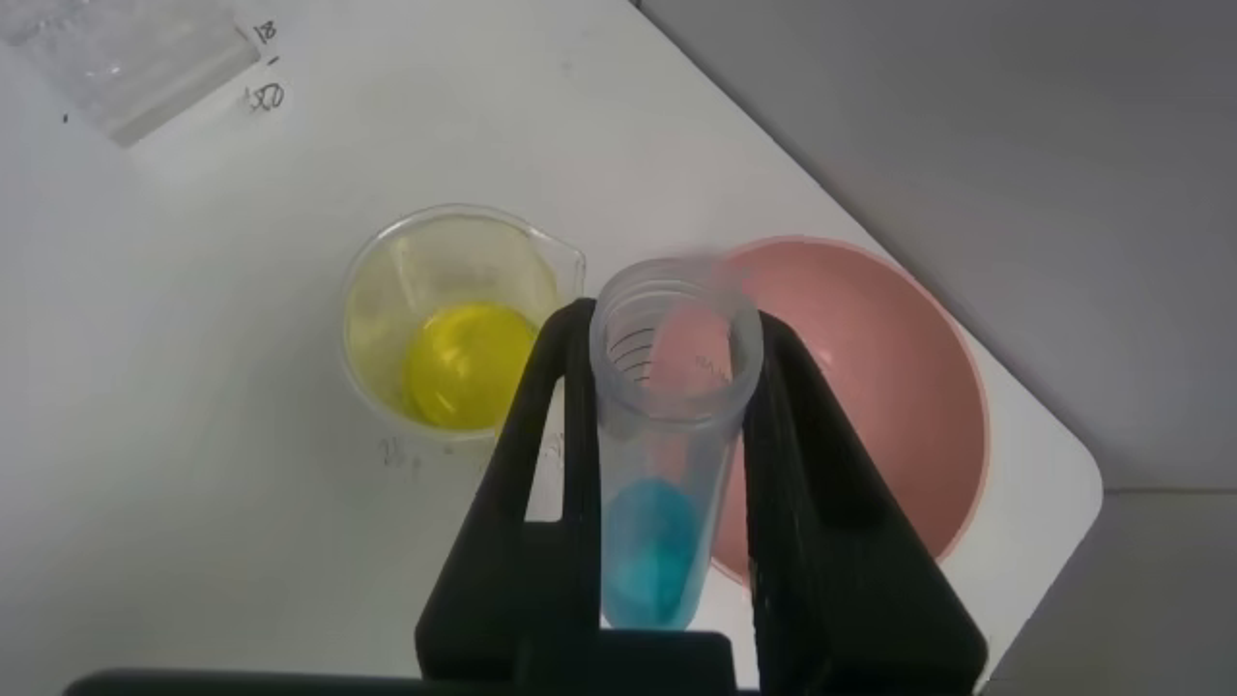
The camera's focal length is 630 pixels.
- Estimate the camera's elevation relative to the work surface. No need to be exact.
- about 31 cm
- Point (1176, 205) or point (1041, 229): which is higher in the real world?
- point (1176, 205)
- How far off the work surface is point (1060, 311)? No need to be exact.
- about 6 cm
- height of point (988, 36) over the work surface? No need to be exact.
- about 13 cm
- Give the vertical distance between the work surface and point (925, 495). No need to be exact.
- about 6 cm
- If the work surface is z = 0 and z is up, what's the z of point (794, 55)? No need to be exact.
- about 6 cm
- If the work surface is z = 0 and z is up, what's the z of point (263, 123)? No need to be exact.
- about 0 cm
